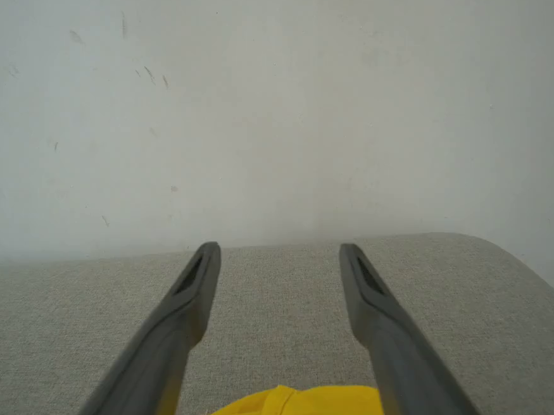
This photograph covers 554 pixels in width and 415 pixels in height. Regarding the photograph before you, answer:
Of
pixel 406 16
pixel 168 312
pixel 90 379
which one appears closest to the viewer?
pixel 168 312

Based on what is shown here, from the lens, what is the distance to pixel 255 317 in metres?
0.292

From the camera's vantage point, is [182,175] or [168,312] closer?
[168,312]

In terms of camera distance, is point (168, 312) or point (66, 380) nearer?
point (168, 312)

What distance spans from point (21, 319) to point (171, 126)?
281mm

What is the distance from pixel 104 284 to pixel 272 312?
0.207m

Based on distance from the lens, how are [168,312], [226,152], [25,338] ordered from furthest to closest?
1. [226,152]
2. [25,338]
3. [168,312]

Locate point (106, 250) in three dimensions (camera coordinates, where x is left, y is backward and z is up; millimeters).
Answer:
(292, -532, -74)

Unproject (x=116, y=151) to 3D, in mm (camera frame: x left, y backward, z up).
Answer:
(230, -450, 80)

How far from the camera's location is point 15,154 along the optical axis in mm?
452

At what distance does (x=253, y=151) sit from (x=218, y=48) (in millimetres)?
138

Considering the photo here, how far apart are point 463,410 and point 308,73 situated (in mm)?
406

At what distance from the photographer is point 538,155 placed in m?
0.453

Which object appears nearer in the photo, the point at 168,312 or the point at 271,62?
the point at 168,312

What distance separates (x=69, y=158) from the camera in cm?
45.5

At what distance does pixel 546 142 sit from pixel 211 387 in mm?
541

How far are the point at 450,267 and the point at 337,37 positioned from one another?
11.92 inches

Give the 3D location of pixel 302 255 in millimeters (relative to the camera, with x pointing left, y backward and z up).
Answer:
(-31, -384, -59)

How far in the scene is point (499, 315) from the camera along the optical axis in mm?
279

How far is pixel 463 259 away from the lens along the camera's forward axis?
360mm

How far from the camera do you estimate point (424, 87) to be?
0.410m

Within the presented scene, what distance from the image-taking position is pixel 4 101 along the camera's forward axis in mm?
417

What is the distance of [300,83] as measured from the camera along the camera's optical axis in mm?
407
